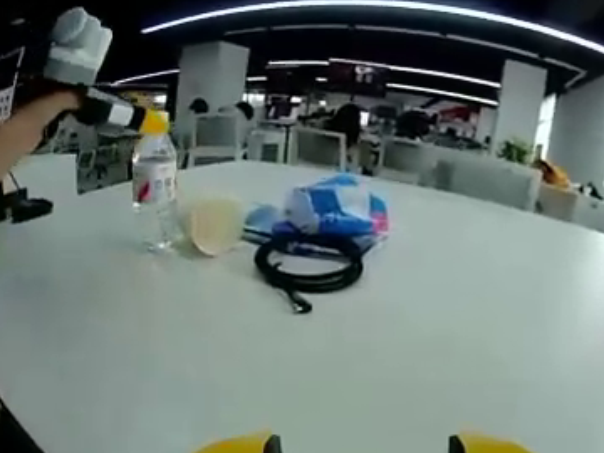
Q: How far is the white table near (x=494, y=324) from me, looking through this camera?
A: 32.4cm.
Q: How far is pixel (x=591, y=452) from me, looking through this camera?
A: 14.9cm.
Q: How far is the blue plastic package near (x=329, y=207) from me, looking through this camera?
A: 51.6cm.
Q: How far is pixel (x=351, y=437) from me, looking through this camera?
A: 18.8cm.
Q: How far is pixel (x=94, y=237) from me, looking through this camera?
A: 50.2cm.
